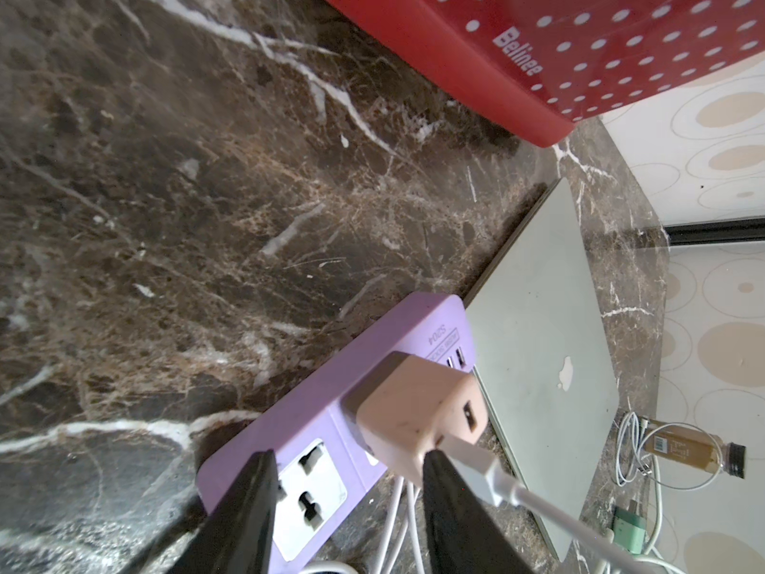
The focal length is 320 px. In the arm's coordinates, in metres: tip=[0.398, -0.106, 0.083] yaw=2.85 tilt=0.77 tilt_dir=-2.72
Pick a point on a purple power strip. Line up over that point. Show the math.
Purple power strip: pixel (327, 379)
Going straight down, the gripper lands at: (263, 406)
Error right in the image ≈ 0.027 m
Error up in the image ≈ 0.009 m
Image right, in the arm's axes = (cos(yaw), sin(yaw)) = (cos(2.85), sin(2.85)) = (-0.958, 0.287)
Image up, in the arm's axes = (-sin(yaw), cos(yaw)) = (-0.287, -0.958)
Move = error right * image right + error up * image up = 0.027 * (-0.958, 0.287) + 0.009 * (-0.287, -0.958) = (-0.028, -0.001) m
New position = tip + move = (0.398, -0.106) + (-0.028, -0.001) = (0.370, -0.107) m
Length of the move = sqrt((-0.028)^2 + (-0.001)^2) = 0.028 m
Lined up to begin with (within 0.02 m)? 0.028 >= 0.02, so no
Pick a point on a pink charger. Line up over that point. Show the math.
Pink charger: pixel (413, 412)
Going straight down, the gripper lands at: (263, 406)
Error right in the image ≈ 0.034 m
Error up in the image ≈ 0.007 m
Image right, in the arm's axes = (cos(yaw), sin(yaw)) = (cos(2.85), sin(2.85)) = (-0.958, 0.287)
Image up, in the arm's axes = (-sin(yaw), cos(yaw)) = (-0.287, -0.958)
Move = error right * image right + error up * image up = 0.034 * (-0.958, 0.287) + 0.007 * (-0.287, -0.958) = (-0.035, 0.003) m
New position = tip + move = (0.398, -0.106) + (-0.035, 0.003) = (0.363, -0.103) m
Length of the move = sqrt((-0.035)^2 + 0.003^2) = 0.035 m
Lined up to begin with (within 0.02 m)? 0.035 >= 0.02, so no
